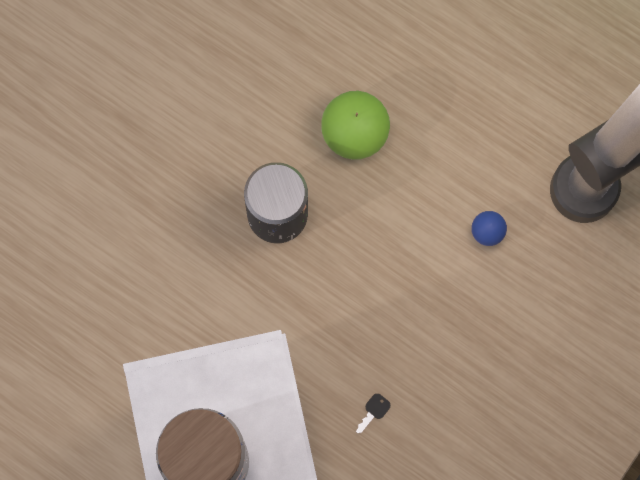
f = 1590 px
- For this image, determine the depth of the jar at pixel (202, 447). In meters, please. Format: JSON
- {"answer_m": 1.46}
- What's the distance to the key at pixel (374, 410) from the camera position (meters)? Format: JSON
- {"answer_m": 1.88}
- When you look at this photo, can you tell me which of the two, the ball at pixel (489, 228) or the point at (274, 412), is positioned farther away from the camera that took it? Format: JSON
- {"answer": "ball at pixel (489, 228)"}
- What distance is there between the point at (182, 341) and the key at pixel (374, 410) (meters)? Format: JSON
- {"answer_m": 0.24}
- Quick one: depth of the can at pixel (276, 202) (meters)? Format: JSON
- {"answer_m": 1.82}
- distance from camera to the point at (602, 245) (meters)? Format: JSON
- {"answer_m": 1.93}
